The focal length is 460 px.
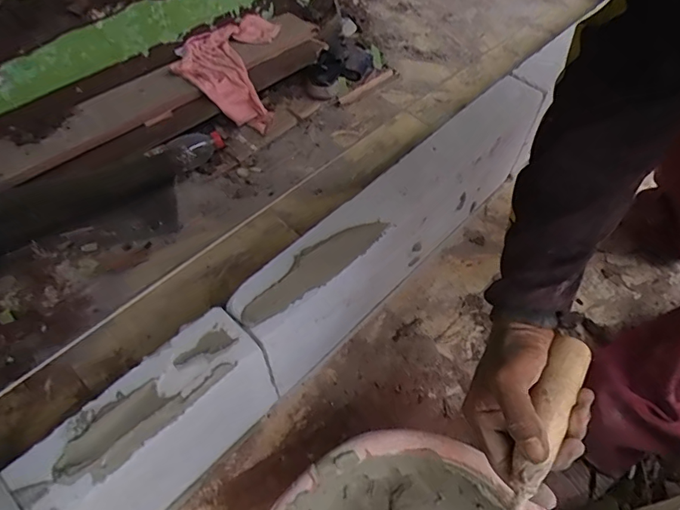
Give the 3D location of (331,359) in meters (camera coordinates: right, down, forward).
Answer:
(-0.012, 0.158, 0.699)

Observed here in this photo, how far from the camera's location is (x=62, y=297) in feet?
2.531

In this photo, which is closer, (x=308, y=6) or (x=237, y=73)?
(x=237, y=73)

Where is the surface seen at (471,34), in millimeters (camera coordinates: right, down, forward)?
(362, -601, 1239)

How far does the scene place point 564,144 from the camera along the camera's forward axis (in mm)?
345

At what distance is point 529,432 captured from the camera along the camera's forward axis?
12.86 inches

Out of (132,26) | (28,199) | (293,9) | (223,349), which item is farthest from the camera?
(293,9)

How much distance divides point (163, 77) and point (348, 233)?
64.8cm

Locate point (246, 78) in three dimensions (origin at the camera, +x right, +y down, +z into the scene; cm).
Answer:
(-19.6, -37.3, 97.9)

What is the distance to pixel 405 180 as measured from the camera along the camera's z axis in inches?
25.03

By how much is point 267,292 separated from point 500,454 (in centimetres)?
29.3

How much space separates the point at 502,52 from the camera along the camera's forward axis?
3.922 feet

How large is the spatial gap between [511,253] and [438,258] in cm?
42.6

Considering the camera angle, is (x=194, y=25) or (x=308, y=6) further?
(x=308, y=6)

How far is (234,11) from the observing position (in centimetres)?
105.8

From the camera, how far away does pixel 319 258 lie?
21.62 inches

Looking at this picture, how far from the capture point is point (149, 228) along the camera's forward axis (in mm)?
827

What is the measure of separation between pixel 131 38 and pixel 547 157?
0.892 metres

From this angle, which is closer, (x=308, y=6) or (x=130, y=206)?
(x=130, y=206)

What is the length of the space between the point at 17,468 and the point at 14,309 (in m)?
0.415

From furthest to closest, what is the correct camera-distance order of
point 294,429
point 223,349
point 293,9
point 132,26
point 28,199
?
point 293,9, point 132,26, point 28,199, point 294,429, point 223,349

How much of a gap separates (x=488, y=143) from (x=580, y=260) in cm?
36.5

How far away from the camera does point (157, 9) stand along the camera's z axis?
3.064 ft
